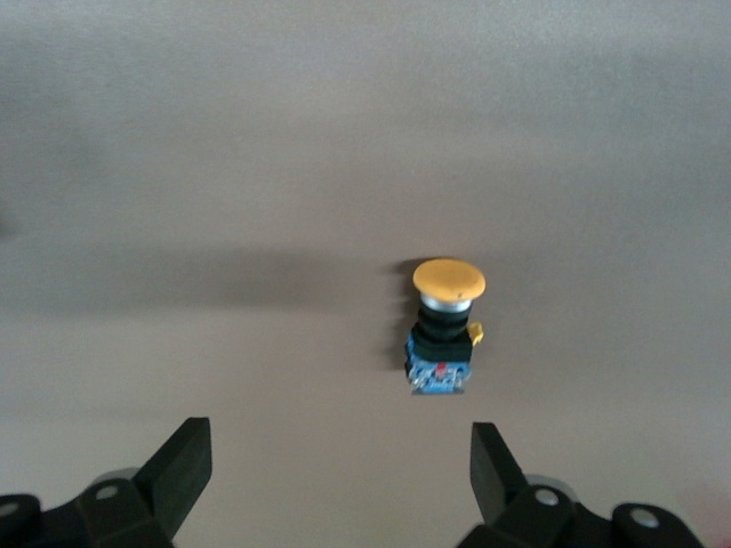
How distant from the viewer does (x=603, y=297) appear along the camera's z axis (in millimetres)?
276

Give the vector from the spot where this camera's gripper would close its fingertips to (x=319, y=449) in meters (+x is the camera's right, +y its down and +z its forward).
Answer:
(-0.026, 0.062, 0.158)

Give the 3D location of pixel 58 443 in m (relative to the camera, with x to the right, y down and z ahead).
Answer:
(-0.217, 0.115, 0.307)

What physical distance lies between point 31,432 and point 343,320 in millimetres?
231

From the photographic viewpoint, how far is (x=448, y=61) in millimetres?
209

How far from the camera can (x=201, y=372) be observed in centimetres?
28.5

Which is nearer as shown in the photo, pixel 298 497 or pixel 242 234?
pixel 242 234

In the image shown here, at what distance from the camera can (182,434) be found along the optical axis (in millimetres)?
135

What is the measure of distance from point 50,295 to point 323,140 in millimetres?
183

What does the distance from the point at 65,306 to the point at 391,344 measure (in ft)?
0.643

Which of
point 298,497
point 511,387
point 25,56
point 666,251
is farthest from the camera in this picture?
point 298,497

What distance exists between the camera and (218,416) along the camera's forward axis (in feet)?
0.994

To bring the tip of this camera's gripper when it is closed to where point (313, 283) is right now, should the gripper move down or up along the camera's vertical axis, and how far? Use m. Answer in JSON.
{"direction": "up", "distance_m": 0.059}

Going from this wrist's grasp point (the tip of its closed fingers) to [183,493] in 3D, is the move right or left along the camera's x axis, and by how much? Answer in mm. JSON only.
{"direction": "left", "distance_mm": 44}

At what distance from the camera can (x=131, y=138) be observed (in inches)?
8.56

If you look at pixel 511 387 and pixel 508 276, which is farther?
pixel 511 387

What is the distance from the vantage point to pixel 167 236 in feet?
0.794

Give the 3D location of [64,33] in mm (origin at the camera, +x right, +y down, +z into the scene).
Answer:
(-136, -109, 196)

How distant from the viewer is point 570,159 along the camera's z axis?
23.4 centimetres

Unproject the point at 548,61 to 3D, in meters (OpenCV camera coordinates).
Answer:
(0.087, -0.105, 0.211)

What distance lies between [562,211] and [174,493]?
8.97 inches

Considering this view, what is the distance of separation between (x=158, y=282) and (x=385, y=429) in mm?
182

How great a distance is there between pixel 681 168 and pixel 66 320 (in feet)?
1.188

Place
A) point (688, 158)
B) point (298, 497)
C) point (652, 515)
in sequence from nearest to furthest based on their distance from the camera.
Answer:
point (652, 515), point (688, 158), point (298, 497)

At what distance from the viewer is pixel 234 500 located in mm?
344

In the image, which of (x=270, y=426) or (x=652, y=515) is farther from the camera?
(x=270, y=426)

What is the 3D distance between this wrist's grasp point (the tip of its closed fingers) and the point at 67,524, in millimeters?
87
